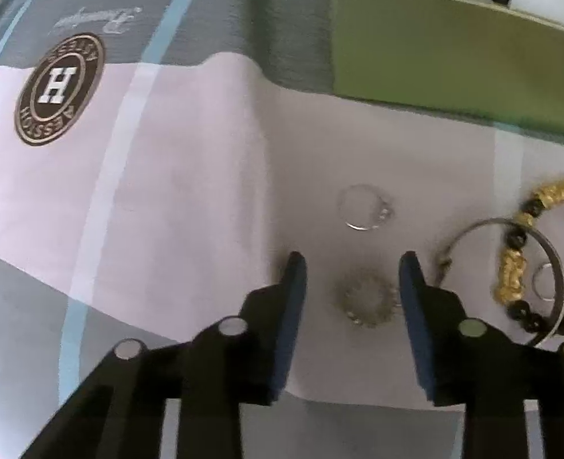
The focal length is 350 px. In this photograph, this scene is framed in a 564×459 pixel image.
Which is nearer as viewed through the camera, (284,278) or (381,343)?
(284,278)

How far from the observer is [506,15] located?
0.250 feet

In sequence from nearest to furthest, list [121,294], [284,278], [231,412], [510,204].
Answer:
1. [231,412]
2. [284,278]
3. [510,204]
4. [121,294]

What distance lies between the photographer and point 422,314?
0.288ft

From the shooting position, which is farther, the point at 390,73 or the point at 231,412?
the point at 390,73

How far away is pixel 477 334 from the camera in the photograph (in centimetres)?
7.5

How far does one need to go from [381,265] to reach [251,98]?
0.094m

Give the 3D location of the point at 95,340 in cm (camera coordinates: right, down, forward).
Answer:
(-9.6, 5.9, 15.5)

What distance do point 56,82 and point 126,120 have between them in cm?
8.0

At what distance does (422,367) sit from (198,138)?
13.5 centimetres

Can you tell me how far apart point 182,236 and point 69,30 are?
18.9cm

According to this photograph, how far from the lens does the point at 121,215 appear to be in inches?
6.41

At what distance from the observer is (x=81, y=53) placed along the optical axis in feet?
0.620

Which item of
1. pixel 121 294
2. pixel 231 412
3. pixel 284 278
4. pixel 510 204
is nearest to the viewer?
pixel 231 412

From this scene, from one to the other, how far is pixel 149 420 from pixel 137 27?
0.695 feet

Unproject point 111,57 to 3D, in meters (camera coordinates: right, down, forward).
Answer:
(-0.112, -0.099, 0.183)

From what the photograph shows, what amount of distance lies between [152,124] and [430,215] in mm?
142

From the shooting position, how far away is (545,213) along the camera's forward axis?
0.130m

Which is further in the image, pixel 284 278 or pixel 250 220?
pixel 250 220

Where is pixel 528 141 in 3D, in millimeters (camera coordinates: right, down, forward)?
(118, -39, 136)

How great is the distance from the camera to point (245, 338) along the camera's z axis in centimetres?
8.5

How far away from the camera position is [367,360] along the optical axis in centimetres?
13.5

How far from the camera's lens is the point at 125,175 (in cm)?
16.6
